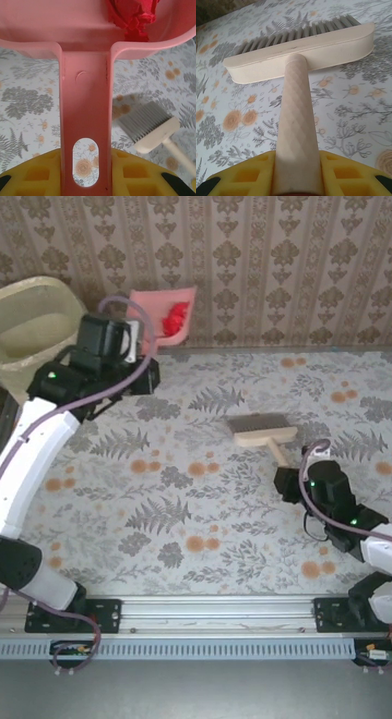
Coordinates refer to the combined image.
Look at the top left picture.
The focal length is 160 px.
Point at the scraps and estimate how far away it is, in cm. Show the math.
Pixel: (132, 16)
Edge pixels: (109, 21), (154, 21)
Size in the image = 154 - 109 = 45 px
True size ≈ 3.0 cm
Distance from the camera = focal length · true size / size in the image = 160 · 3.0 / 45 = 10.7 cm
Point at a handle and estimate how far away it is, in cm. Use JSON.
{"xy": [85, 101], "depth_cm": 7.9}
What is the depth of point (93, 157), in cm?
40.7
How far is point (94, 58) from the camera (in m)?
0.080
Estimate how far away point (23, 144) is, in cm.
37.8
